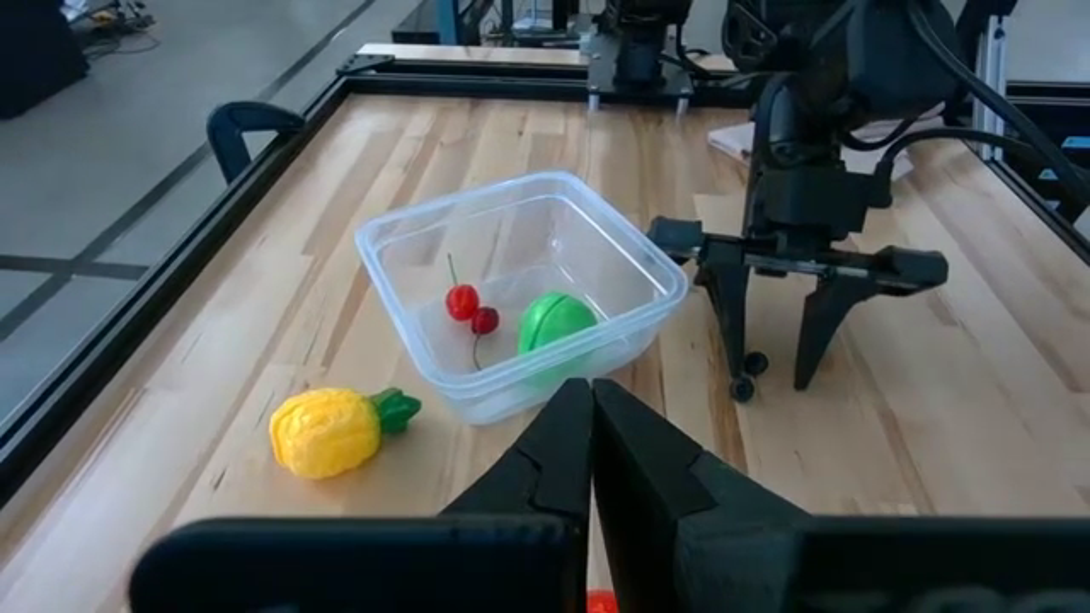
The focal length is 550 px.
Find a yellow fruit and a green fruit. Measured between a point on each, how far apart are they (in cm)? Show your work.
Yellow fruit: pixel (327, 431), depth ≈ 28.9 cm
Green fruit: pixel (557, 320), depth ≈ 33.9 cm
Difference in the image plane ≈ 13.4 cm
Depth difference = 33.9 - 28.9 = 5.0 cm
Total distance = sqrt(difference in the image plane^2 + depth difference^2) = sqrt(13.4^2 + 5.0^2) = 14.3 cm
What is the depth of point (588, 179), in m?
0.55
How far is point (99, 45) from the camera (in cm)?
353.8
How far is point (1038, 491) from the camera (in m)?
0.30
